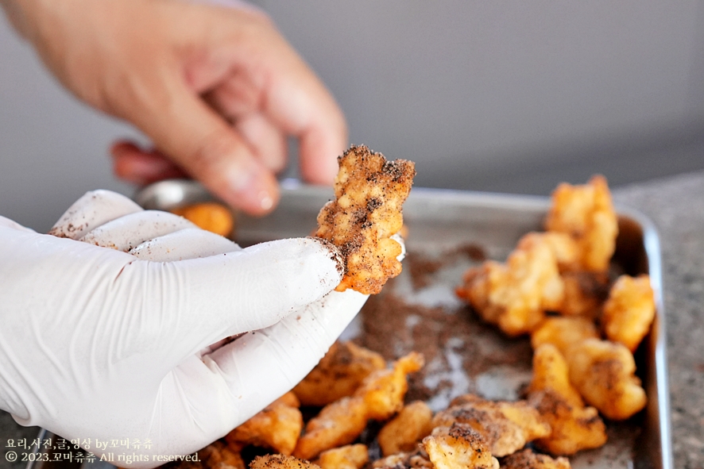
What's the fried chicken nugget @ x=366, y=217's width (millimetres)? 27
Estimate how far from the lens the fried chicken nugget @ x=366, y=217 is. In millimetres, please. 311
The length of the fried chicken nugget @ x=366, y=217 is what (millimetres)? 46
